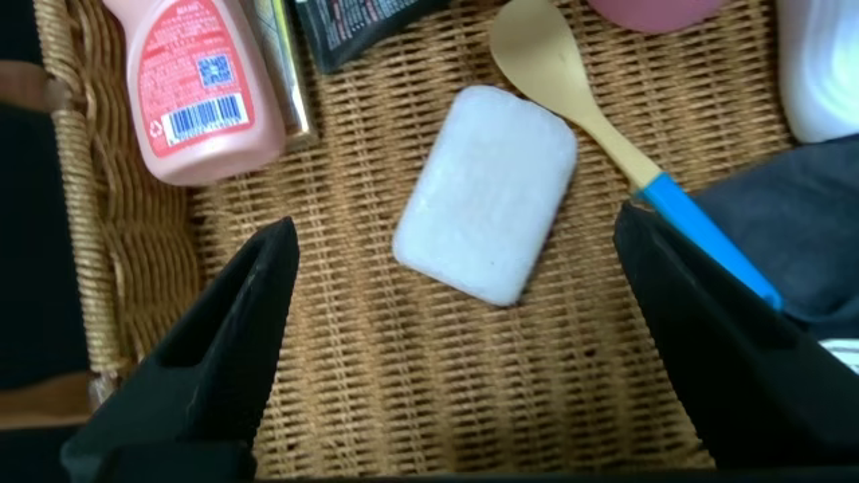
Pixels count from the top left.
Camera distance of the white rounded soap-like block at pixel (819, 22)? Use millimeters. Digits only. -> 179
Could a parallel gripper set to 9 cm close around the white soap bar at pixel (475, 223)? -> Yes.
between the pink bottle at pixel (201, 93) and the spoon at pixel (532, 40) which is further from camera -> spoon
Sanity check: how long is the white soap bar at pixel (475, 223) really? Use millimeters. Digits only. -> 84
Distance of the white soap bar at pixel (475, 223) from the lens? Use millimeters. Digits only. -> 178
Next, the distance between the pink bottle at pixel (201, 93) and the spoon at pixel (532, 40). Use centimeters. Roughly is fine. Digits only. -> 15
